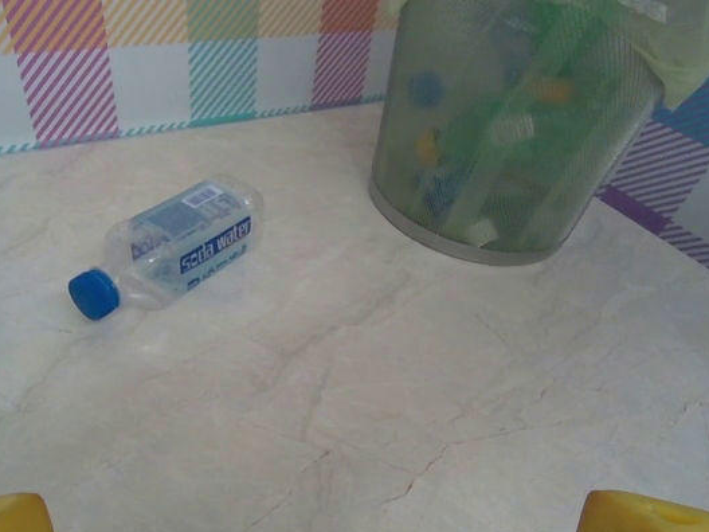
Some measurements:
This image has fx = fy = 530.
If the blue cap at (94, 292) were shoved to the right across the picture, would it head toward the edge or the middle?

the middle

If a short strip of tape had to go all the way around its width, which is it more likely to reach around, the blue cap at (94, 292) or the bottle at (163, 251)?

the blue cap

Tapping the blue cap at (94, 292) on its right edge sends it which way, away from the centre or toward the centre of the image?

away from the centre

